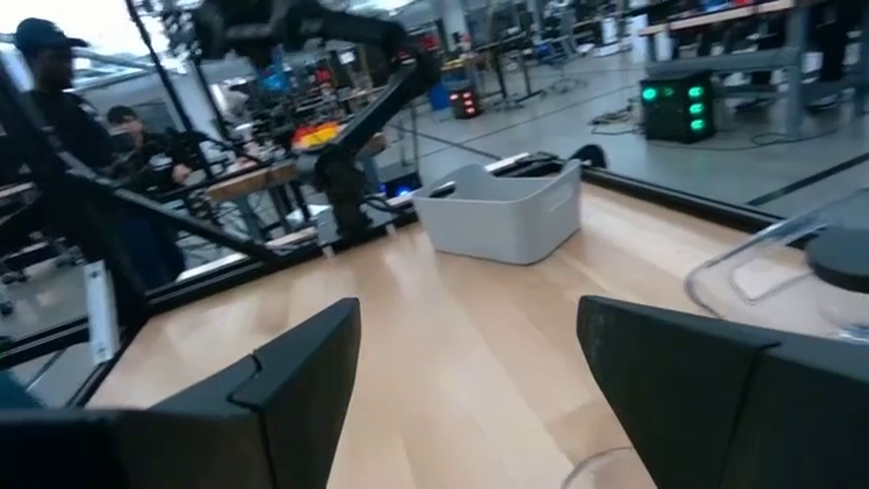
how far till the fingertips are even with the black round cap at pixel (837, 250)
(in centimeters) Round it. 11 cm
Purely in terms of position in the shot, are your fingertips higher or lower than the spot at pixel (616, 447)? higher
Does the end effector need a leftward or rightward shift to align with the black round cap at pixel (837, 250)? right
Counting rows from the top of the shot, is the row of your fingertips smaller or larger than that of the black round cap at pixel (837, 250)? larger
